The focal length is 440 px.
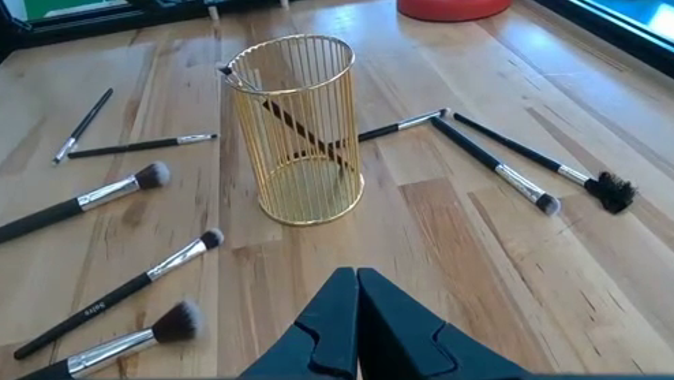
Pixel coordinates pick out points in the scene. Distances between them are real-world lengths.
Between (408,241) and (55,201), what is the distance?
28.9 centimetres

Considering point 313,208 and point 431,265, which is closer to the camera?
point 431,265

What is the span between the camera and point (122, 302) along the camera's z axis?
269mm

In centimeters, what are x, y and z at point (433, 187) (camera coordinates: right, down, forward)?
(7.0, -0.1, 32.8)

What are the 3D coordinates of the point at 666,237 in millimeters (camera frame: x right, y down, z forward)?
(199, 29, 274)

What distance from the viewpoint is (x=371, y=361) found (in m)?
0.09

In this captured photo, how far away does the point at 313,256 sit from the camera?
11.24 inches

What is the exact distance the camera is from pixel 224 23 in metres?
0.66

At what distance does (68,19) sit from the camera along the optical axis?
693 mm

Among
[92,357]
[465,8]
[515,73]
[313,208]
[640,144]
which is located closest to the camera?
[92,357]

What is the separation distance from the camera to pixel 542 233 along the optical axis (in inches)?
11.23

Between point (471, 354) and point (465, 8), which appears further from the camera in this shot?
point (465, 8)

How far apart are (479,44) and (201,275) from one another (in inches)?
16.03

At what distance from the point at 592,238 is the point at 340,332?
260 millimetres

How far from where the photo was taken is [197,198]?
1.128ft

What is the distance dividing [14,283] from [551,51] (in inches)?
20.98

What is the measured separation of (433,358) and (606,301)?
225 millimetres

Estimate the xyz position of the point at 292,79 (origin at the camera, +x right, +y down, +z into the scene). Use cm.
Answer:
(-3.1, -7.6, 31.2)

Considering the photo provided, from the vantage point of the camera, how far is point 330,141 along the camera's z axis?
0.29 meters

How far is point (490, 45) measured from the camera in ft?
1.68

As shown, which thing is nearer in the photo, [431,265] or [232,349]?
[232,349]

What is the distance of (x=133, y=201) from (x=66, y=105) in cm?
23.4

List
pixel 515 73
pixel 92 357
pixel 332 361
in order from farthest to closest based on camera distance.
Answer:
1. pixel 515 73
2. pixel 92 357
3. pixel 332 361
